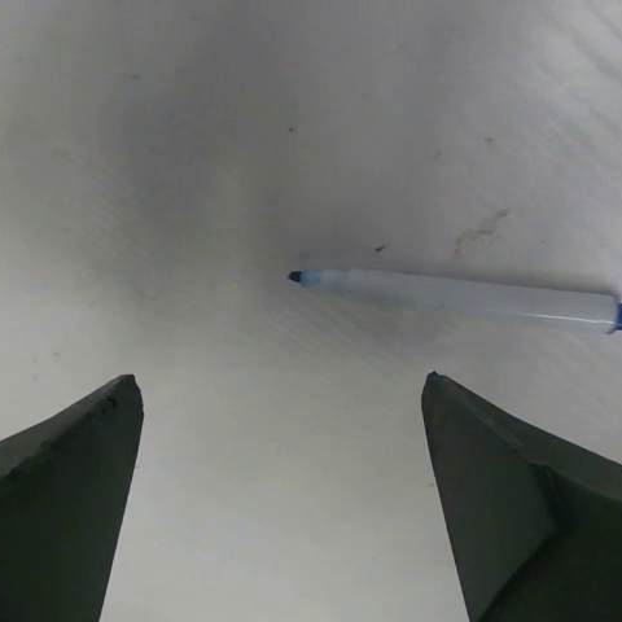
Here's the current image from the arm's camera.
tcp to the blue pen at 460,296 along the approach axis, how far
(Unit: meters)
0.017 meters forward.
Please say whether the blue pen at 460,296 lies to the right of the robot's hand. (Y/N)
Y
